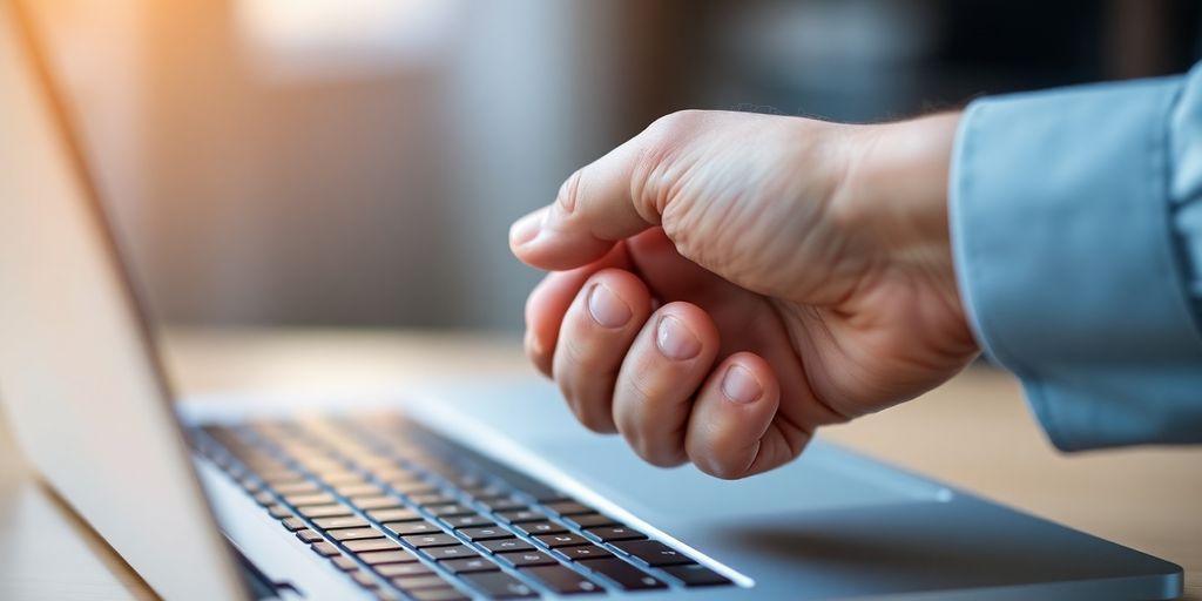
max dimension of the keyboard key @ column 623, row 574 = 1.8 cm
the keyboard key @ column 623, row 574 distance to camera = 43.0 cm
